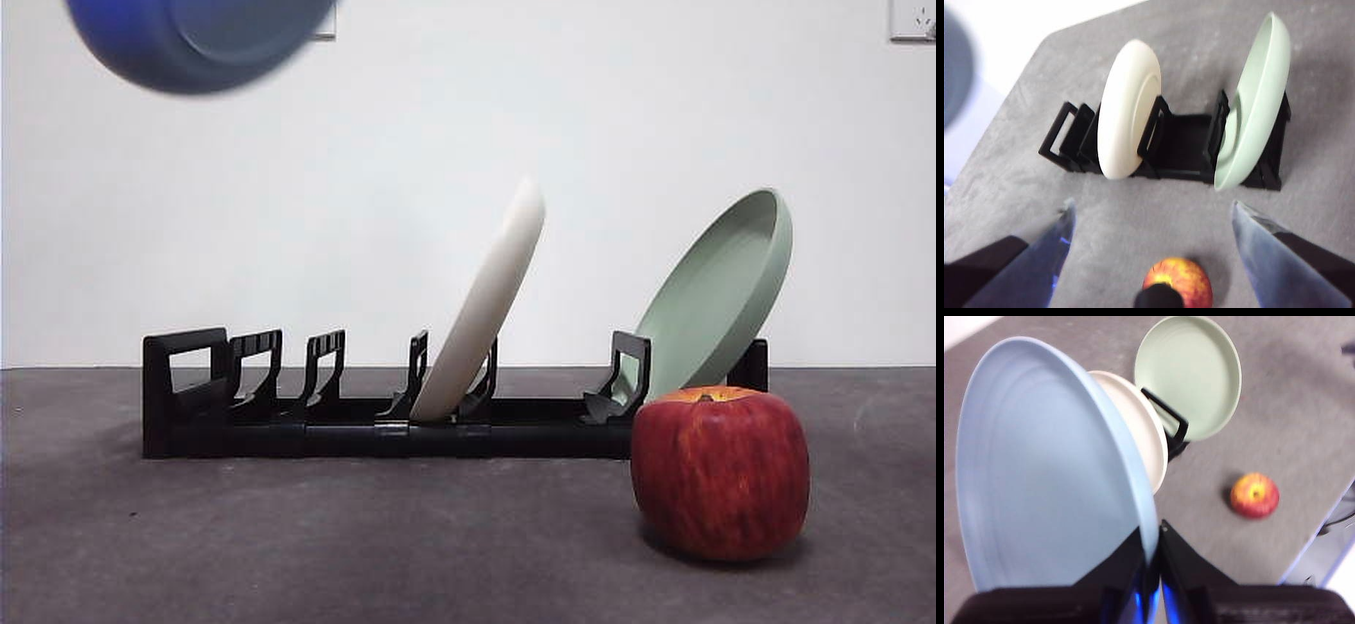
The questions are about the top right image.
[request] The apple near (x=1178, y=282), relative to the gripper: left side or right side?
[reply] right
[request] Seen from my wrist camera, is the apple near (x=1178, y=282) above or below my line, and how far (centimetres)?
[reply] down: 16.0 cm
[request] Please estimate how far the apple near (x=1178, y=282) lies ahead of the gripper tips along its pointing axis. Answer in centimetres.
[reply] 11.5 cm
